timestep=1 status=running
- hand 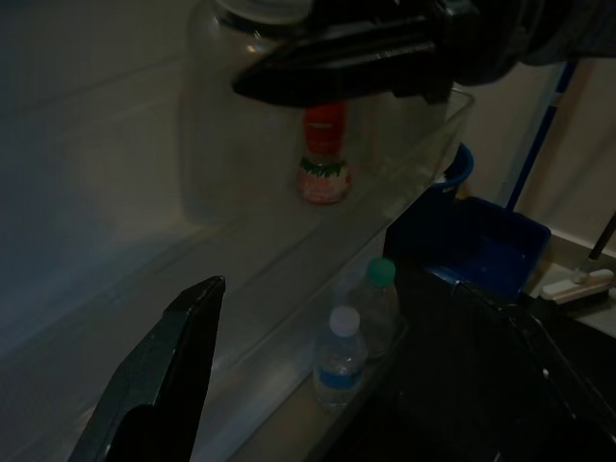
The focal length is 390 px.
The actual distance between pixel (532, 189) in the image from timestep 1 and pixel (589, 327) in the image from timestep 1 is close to 33.3 cm.
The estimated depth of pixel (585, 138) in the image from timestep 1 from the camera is 82.9 cm.
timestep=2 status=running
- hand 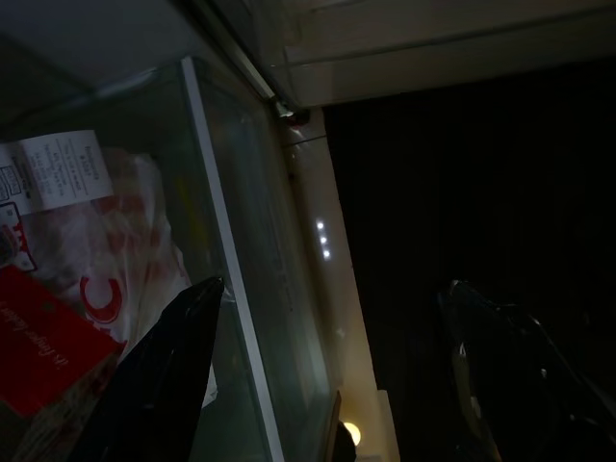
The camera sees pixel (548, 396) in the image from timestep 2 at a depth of 6.7 cm.
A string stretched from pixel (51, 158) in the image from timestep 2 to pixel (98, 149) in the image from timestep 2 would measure 2.8 cm.
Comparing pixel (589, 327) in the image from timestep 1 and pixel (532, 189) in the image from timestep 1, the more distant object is pixel (532, 189) in the image from timestep 1.
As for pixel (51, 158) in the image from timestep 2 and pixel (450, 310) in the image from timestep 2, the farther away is pixel (51, 158) in the image from timestep 2.
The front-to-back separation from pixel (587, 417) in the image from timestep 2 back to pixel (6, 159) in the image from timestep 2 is 14.1 cm.
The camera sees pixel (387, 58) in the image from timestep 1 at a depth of 13.8 cm.
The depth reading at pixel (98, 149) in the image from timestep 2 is 23.8 cm.
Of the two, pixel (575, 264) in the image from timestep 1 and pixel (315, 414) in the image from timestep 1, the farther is pixel (575, 264) in the image from timestep 1.
